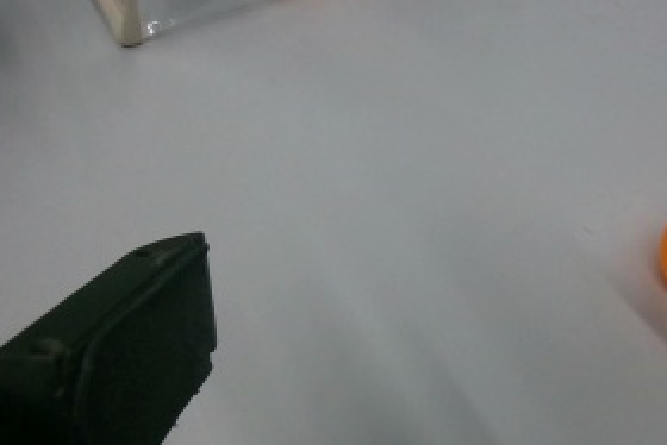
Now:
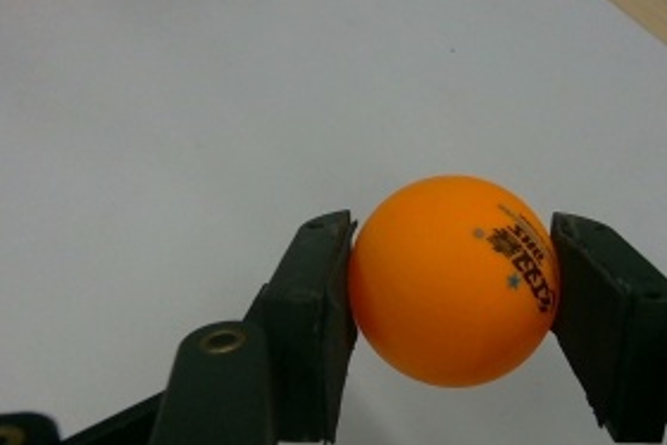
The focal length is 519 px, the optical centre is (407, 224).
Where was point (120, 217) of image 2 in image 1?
[419, 172]
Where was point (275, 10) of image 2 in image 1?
[522, 12]
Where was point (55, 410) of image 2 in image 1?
[390, 320]
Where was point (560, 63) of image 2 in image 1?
out of view
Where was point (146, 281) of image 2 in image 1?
[448, 224]
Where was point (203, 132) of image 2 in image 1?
[477, 107]
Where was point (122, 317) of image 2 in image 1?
[433, 251]
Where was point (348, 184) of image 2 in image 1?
[614, 151]
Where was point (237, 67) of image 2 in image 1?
[497, 57]
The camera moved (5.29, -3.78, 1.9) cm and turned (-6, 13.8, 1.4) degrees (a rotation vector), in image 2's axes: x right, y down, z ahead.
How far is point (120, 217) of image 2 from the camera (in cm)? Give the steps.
Match in image 1: (419, 172)
Lens distortion: small
With the camera's turn undone = (419, 172) rotated by (6, -13.8, -1.4) degrees = (289, 115)
Shift in x = 289 − 120 = 169 px
Pixels from centre = 289 − 407 = -118 px
Depth = (focal length × move right − pixels from centre × move ahead) / shift = (519 × 5.29 − (-118) × 1.9) / 169 = (2745.51 − (-224.2)) / 169 = 2969.71 / 169 = 17.6 cm
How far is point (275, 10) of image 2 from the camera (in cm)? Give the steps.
Match in image 1: (522, 12)
Lens distortion: small
With the camera's turn undone = (522, 12) rotated by (6, -13.8, -1.4) degrees = (392, -50)
Shift in x = 392 − 275 = 117 px
Pixels from centre = 392 − 407 = -15 px
Depth = (focal length × move right − pixels from centre × move ahead) / shift = (519 × 5.29 − (-15) × 1.9) / 117 = (2745.51 − (-28.5)) / 117 = 2774.01 / 117 = 23.7 cm
